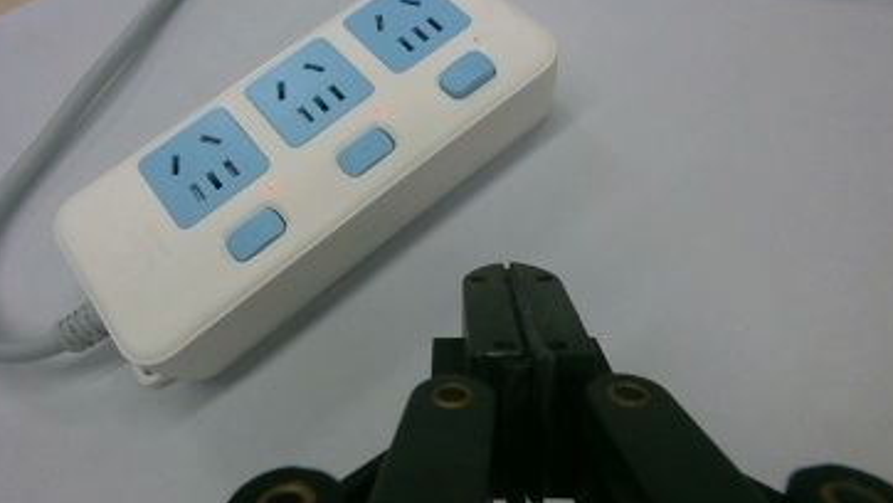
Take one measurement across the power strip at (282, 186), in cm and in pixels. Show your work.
Real span ≈ 16.5 cm
Endpoints: (101, 316), (523, 15)
Apparent span = √((523 − 101)² + (316 − 15)²) = 518 px
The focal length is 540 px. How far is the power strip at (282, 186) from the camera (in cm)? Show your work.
Depth = focal length × real span ÷ apparent span = 540 × 16.5 ÷ 518 = 17.2 cm
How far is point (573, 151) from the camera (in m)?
0.197
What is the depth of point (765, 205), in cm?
18.3
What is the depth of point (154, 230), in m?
0.165
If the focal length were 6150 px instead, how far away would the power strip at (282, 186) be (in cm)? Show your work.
Depth = focal length × real span ÷ apparent span = 6150 × 16.5 ÷ 518 = 195.9 cm
